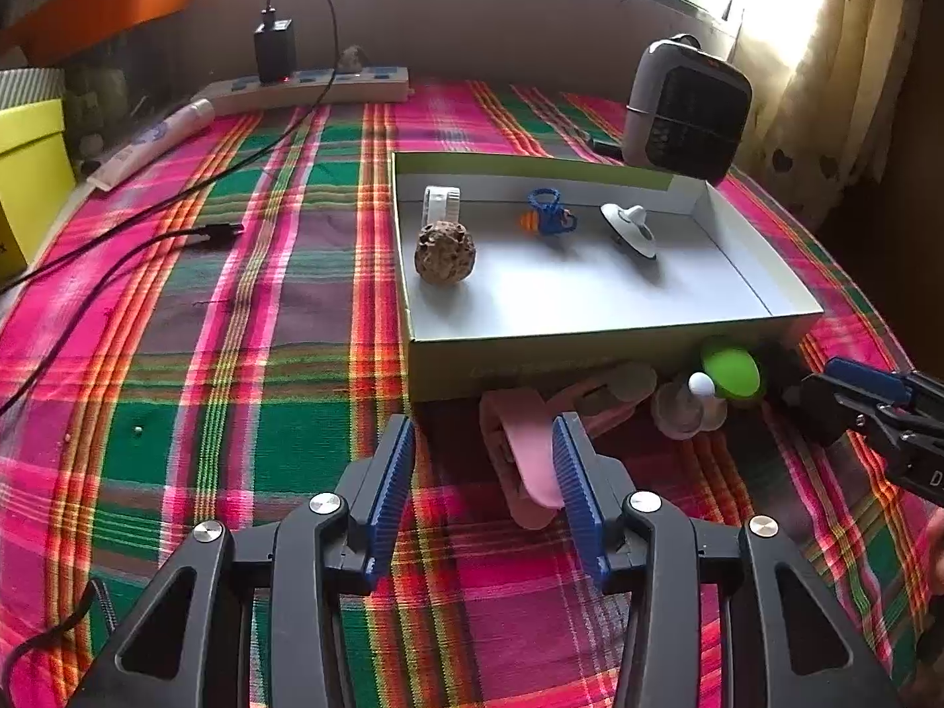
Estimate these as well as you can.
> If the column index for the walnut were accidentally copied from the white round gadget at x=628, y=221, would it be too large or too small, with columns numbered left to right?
too large
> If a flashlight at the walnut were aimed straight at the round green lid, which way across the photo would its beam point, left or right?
right
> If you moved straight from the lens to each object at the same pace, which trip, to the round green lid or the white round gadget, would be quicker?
the round green lid
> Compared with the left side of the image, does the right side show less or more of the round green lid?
more
